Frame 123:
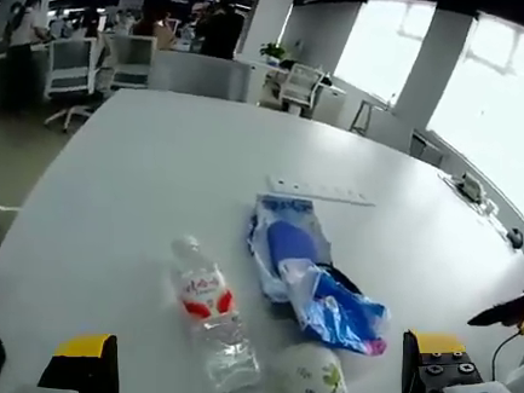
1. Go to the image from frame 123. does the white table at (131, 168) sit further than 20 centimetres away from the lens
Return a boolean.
True
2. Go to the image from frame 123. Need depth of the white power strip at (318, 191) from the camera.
Close to 56.2 centimetres.
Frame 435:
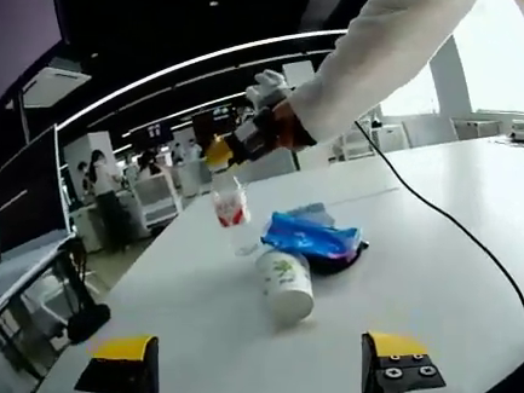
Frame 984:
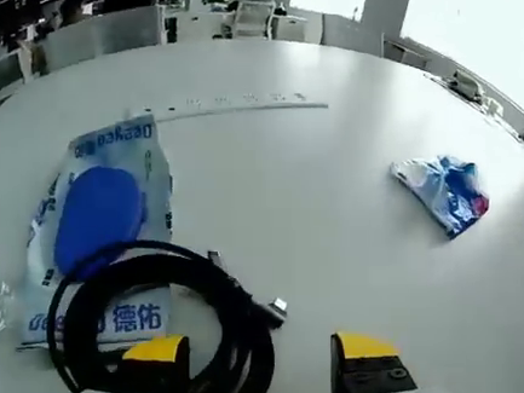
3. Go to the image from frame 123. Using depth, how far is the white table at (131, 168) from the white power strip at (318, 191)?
Looks like 39.2 centimetres.
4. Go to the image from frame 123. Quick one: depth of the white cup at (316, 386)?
Its depth is about 16.6 centimetres.
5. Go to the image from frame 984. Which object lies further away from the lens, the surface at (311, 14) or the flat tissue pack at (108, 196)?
My answer is the surface at (311, 14).
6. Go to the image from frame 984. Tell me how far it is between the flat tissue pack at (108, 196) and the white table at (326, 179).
Around 19.0 centimetres, point to point.
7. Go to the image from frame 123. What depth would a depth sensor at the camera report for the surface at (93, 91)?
Approximately 187.5 centimetres.
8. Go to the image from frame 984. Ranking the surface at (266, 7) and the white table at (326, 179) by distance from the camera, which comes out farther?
The surface at (266, 7) is the farther one.
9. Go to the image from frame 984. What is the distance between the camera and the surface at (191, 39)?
245.0 centimetres, roughly.
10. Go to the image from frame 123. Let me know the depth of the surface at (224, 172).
The camera is 50.5 centimetres from the surface at (224, 172).
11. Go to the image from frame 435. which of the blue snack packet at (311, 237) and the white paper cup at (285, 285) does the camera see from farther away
The blue snack packet is the farther one.
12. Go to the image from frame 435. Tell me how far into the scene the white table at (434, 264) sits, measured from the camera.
That's 29.2 centimetres.
